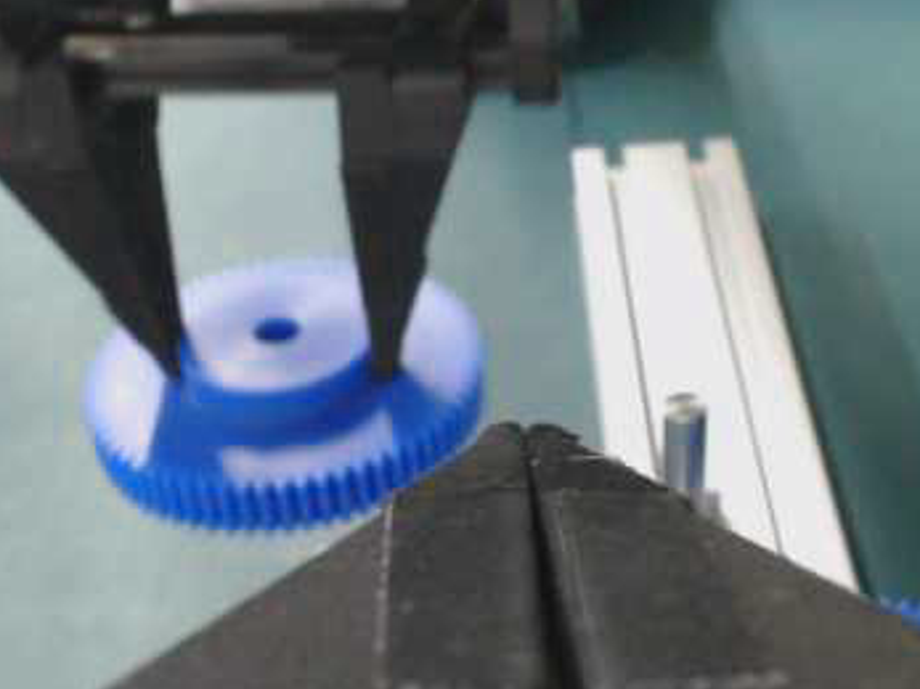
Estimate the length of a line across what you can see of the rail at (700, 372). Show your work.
Physical size ≈ 7.5 cm
Edge pixels: (597, 401), (791, 347)
Size in pixels = √((791 - 597)² + (401 - 347)²) = 201 px
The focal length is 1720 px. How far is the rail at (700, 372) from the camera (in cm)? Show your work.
Depth = focal length × physical size / size in pixels = 1720 × 7.5 / 201 = 64.2 cm
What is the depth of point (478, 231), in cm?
75.7
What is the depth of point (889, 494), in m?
0.60
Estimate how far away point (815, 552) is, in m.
0.55
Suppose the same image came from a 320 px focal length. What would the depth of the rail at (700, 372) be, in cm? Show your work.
Depth = focal length × physical size / size in pixels = 320 × 7.5 / 201 = 11.9 cm
